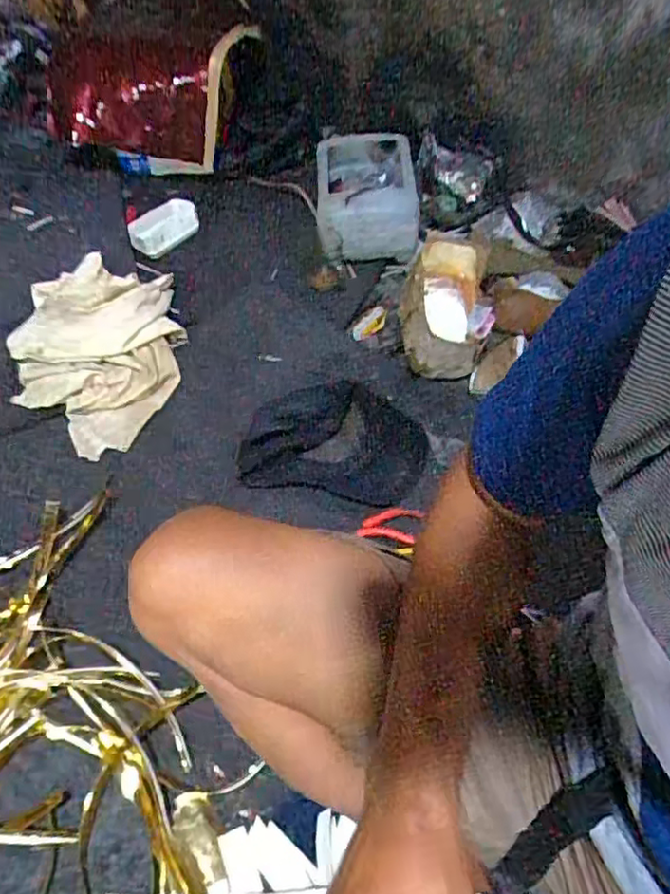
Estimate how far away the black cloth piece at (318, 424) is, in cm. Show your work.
Opposite edges: (249, 426), (428, 456)
Actual span ≈ 27.1 cm
Apparent span = √((428 − 249)² + (456 − 426)²) = 181 px
Focal length ≈ 620 px
Distance from the camera = focal length × actual span / apparent span = 620 × 27.1 / 181 = 92.8 cm
